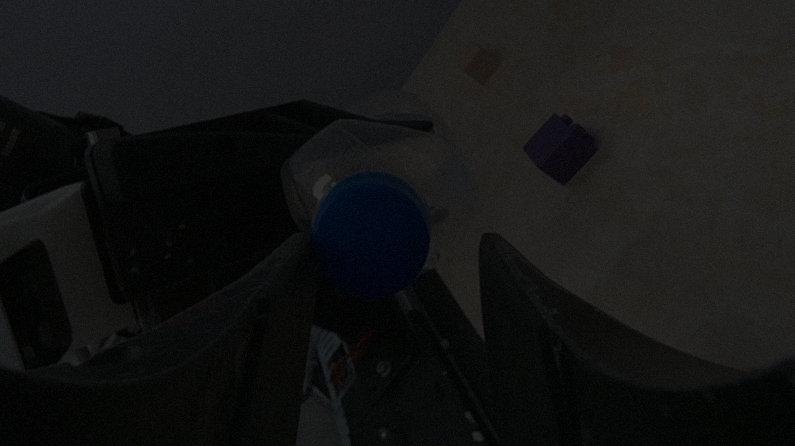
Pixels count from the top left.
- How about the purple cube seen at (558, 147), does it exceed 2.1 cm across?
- yes
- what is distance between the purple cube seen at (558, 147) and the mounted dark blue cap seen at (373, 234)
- It's about 31.0 cm.
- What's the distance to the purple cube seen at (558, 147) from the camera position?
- That's 42.5 cm.
